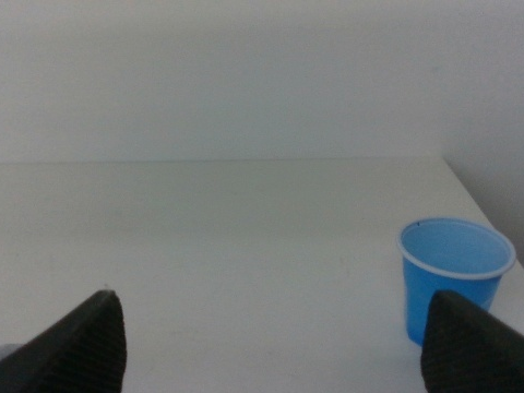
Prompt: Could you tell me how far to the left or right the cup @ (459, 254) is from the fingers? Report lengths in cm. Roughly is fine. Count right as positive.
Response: 14

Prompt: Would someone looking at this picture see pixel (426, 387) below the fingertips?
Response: yes

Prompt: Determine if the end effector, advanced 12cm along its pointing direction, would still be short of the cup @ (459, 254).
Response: yes

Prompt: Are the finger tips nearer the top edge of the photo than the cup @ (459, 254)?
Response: no

